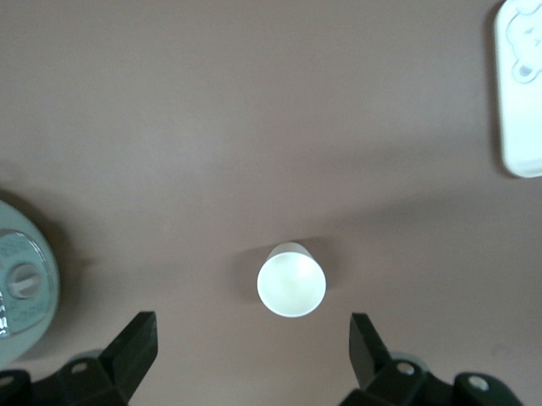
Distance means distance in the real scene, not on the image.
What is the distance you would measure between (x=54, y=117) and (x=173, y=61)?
17.5 centimetres

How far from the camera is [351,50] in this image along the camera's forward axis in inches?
16.02

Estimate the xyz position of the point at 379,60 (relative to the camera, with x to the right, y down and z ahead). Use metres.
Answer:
(0.133, -0.183, 0.408)

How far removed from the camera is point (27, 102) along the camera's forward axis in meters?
0.43

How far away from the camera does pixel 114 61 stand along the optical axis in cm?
41.5

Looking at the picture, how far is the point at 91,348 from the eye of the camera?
1.575 feet

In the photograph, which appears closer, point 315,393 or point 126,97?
point 126,97

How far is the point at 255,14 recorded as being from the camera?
1.322 feet

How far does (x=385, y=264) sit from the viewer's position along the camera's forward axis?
17.69 inches

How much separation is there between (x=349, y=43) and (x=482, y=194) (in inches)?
10.32

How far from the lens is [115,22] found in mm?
408

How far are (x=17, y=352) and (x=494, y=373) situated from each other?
0.64m

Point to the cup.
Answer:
(292,279)

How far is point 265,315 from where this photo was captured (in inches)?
18.33

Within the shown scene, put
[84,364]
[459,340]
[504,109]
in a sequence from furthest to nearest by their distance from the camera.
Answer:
1. [459,340]
2. [504,109]
3. [84,364]

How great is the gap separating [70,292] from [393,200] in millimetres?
470

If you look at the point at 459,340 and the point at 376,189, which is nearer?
the point at 376,189

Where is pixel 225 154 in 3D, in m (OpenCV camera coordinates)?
(-0.063, -0.069, 0.431)
